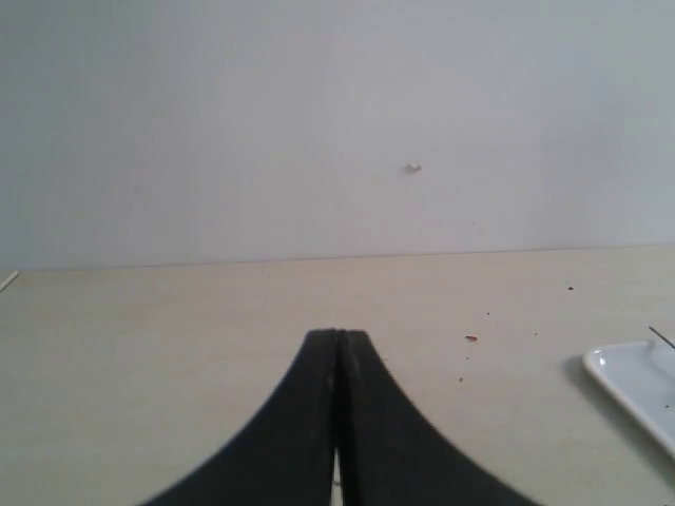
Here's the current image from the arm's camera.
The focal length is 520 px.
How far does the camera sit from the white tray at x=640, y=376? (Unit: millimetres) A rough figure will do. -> 461 millimeters.
